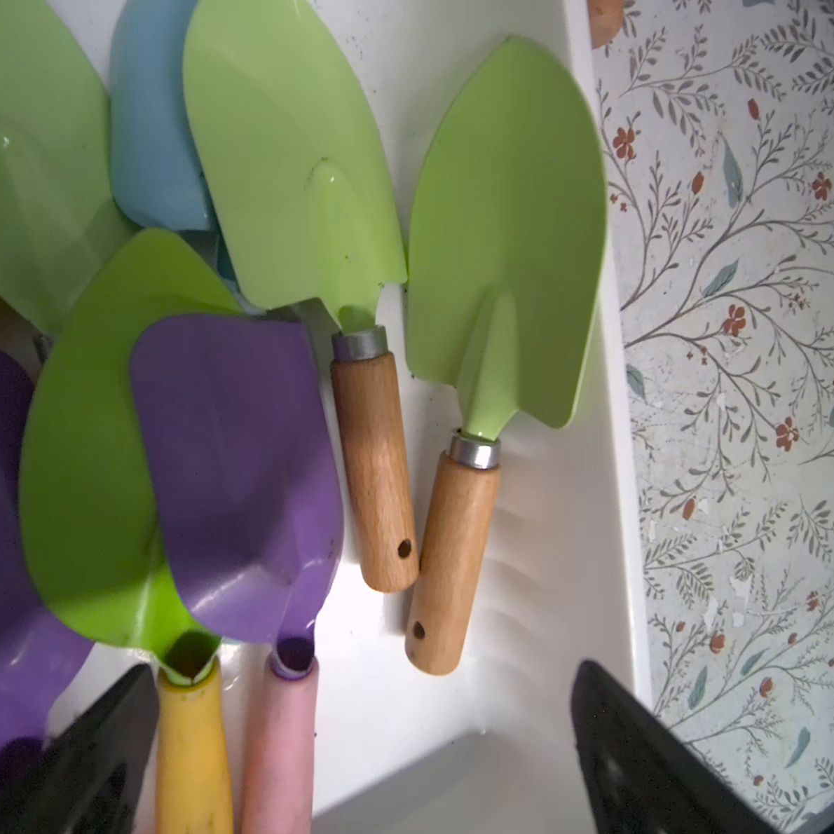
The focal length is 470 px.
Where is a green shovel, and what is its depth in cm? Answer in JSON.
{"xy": [509, 200], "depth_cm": 13.8}
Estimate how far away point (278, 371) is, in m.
0.133
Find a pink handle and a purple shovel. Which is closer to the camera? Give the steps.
Pink handle: pixel (280, 755), depth ≈ 14.2 cm
Purple shovel: pixel (224, 378), depth ≈ 12.1 cm
Comparison: 12.1 < 14.2
Closer to the camera: purple shovel
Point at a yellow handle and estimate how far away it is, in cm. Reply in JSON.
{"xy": [191, 740], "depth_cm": 12.9}
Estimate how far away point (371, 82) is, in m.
0.164
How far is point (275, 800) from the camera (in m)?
0.144
